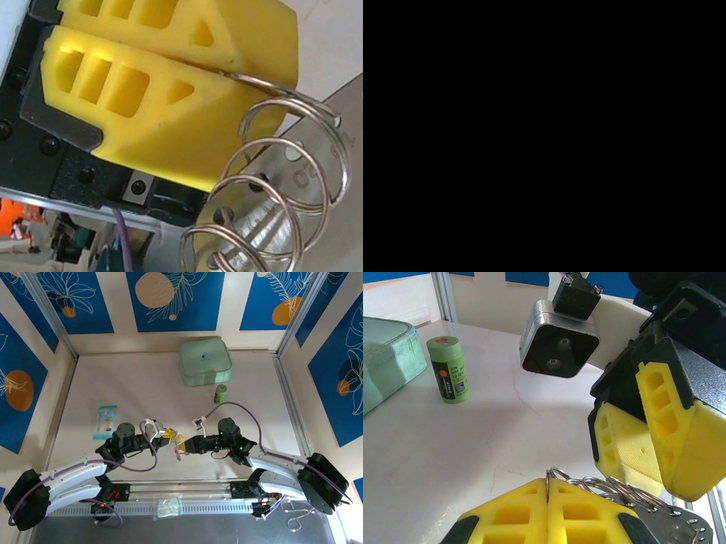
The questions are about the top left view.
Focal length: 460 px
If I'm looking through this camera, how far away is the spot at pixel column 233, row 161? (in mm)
95

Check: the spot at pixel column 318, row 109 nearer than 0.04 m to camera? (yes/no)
no

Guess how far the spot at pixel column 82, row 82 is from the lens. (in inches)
4.3

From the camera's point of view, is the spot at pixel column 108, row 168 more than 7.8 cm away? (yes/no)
yes

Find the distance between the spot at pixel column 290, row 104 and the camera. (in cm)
8.4

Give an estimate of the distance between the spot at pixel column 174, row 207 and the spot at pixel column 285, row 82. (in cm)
9.9

